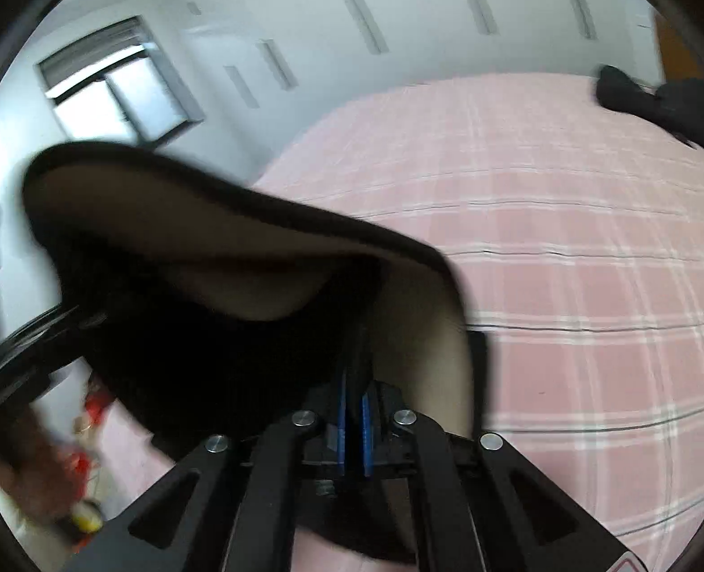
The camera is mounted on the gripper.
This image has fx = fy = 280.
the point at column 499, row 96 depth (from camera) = 58.8 centimetres.
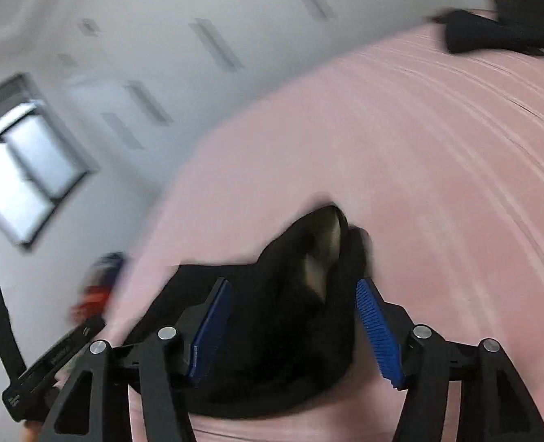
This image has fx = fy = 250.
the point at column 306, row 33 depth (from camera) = 141.4 centimetres.
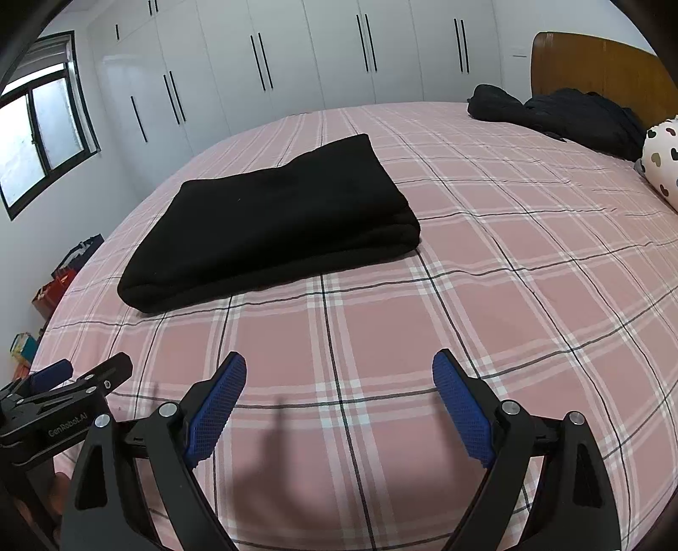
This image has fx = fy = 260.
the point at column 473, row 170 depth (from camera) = 37.4 centimetres.
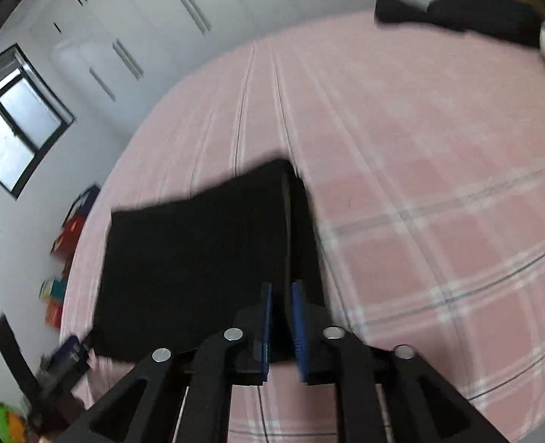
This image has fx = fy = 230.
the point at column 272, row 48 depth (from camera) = 75.5 centimetres.
